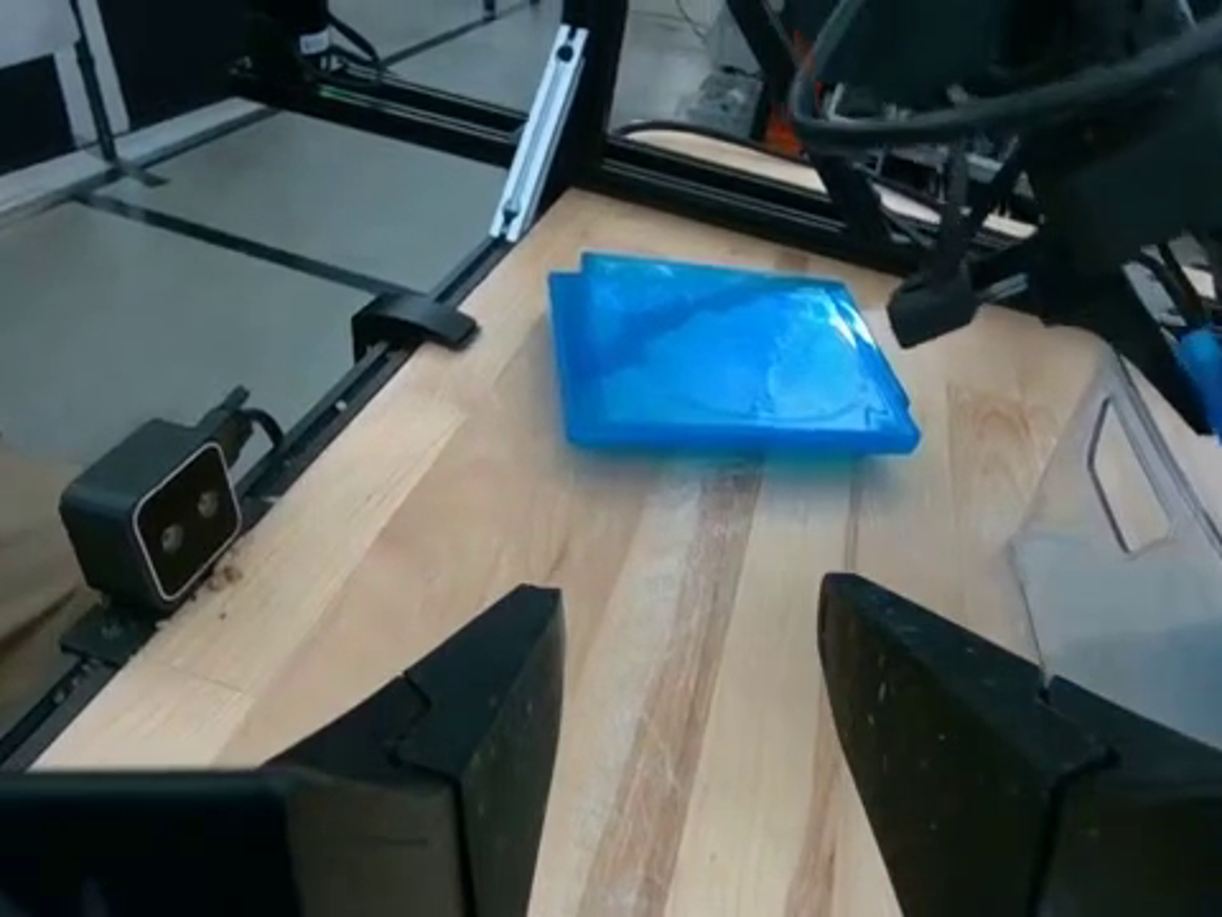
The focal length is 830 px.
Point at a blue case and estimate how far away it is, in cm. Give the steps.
Position in the image: (716, 357)
Edges: (556, 350), (885, 359)
Size in the image = √((885 - 556)² + (359 - 350)²) = 329 px
Real size ≈ 18.0 cm
Depth = focal length · real size / size in the image = 830 · 18.0 / 329 = 45.4 cm
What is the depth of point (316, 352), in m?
1.758
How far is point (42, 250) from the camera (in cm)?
190.2
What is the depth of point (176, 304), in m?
1.817
